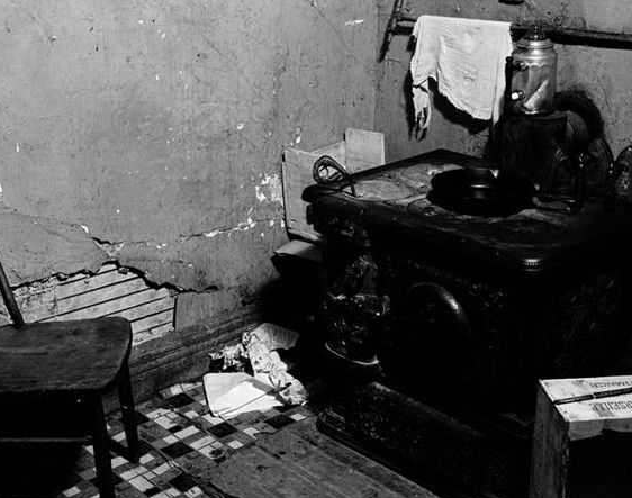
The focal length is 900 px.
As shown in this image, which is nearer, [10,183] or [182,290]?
[10,183]

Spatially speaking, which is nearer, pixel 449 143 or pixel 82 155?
pixel 82 155

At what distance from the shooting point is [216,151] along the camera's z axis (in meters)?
3.81

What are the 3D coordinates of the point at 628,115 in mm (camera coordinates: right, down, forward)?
(1163, -499, 3336)

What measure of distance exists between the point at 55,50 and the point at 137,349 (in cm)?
126

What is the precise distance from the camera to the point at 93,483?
3226 mm

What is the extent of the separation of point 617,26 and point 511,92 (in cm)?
46

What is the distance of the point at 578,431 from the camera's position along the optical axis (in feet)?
8.36

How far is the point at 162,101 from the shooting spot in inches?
140

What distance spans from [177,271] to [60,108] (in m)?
0.87

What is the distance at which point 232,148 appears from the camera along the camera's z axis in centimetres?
386

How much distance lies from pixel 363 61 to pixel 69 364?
82.8 inches

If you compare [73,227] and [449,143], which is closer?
[73,227]

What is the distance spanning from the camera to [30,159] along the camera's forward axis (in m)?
3.24

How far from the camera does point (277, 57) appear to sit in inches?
153

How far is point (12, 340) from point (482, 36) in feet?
7.10

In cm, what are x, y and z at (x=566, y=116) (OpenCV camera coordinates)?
(95, -50, 341)

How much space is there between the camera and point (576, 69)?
11.3ft

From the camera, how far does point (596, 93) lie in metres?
3.41

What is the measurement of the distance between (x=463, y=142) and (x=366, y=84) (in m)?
0.61

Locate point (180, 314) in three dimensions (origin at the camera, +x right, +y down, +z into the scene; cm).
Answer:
(-58, 28, 388)
